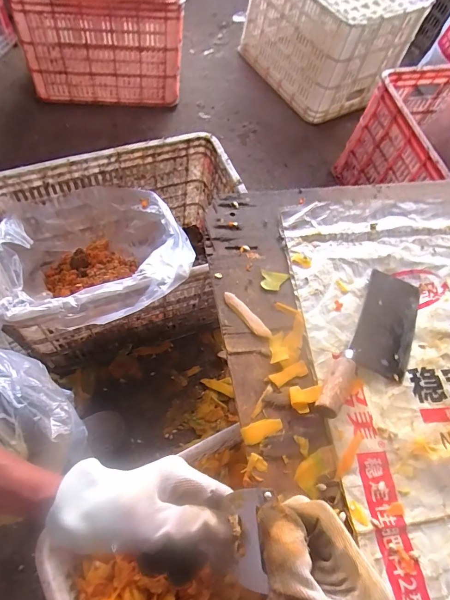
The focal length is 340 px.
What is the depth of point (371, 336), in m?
0.456
